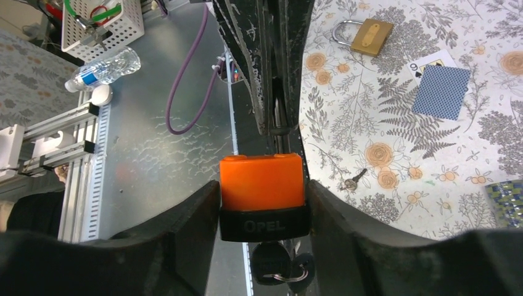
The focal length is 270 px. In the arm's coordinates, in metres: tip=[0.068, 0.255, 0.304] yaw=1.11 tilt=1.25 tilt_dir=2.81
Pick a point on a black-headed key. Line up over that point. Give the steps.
Black-headed key: at (270, 262)
Spot straight below the gripper: (262, 183)
Gap right in the image ≈ 0.006 m
Gap up in the image ≈ -0.041 m
Image right, in the arm's axes = (cos(yaw), sin(yaw)) = (cos(1.11), sin(1.11)) = (0.445, 0.896)
Image up, in the arm's axes = (-sin(yaw), cos(yaw)) = (-0.896, 0.445)
Move = gap right × image right + gap up × image up = 0.006 × (0.445, 0.896) + (-0.041) × (-0.896, 0.445) = (0.039, -0.013) m
Goal = tip + move = (0.068, 0.255) + (0.039, -0.013) = (0.107, 0.242) m
Length of the move = √(0.039² + (-0.013)²) = 0.041 m
Already lined up (within 0.02 m)? 0.041 ≥ 0.02, so no
